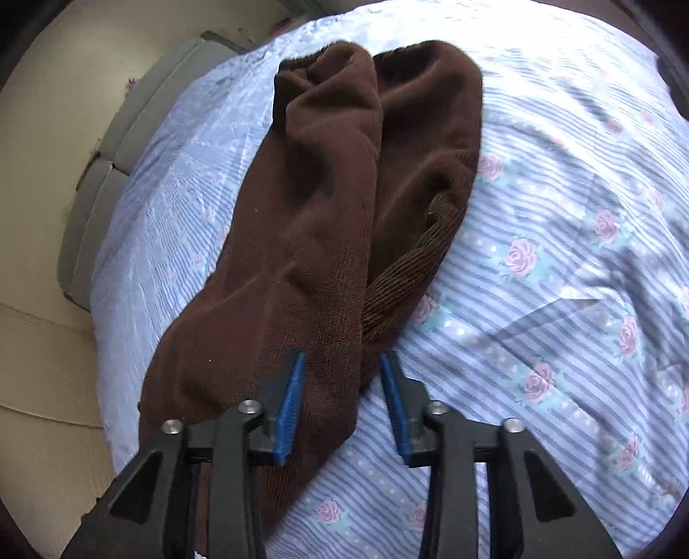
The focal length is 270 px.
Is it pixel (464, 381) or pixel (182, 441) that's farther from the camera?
pixel (464, 381)
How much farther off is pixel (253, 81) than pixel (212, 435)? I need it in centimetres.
39.7 centimeters
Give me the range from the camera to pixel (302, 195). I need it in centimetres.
17.5 centimeters
